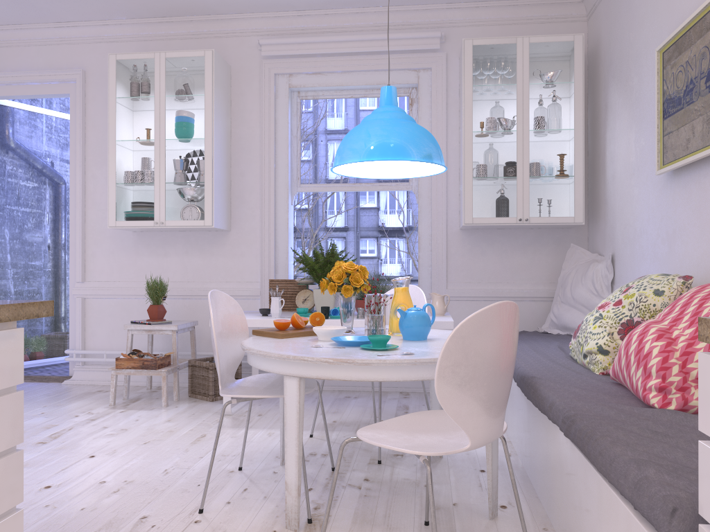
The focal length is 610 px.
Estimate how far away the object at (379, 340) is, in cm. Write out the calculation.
Endpoints: (367, 337), (390, 337)
True size: about 8.6 cm
Size in pixels = 390 - 367 = 23 px
Depth = focal length * true size / size in pixels = 610 * 8.6 / 23 = 228.1 cm
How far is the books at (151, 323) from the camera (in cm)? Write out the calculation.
Endpoints: (130, 322), (172, 322)
True size: about 30.6 cm
Size in pixels = 172 - 130 = 42 px
Depth = focal length * true size / size in pixels = 610 * 30.6 / 42 = 444.4 cm
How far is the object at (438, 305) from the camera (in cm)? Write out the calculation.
Endpoints: (436, 293), (436, 316)
True size: about 15.6 cm
Size in pixels = 316 - 293 = 23 px
Depth = focal length * true size / size in pixels = 610 * 15.6 / 23 = 413.7 cm
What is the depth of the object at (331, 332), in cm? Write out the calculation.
Endpoints: (312, 329), (346, 329)
True size: about 14.5 cm
Size in pixels = 346 - 312 = 34 px
Depth = focal length * true size / size in pixels = 610 * 14.5 / 34 = 260.1 cm
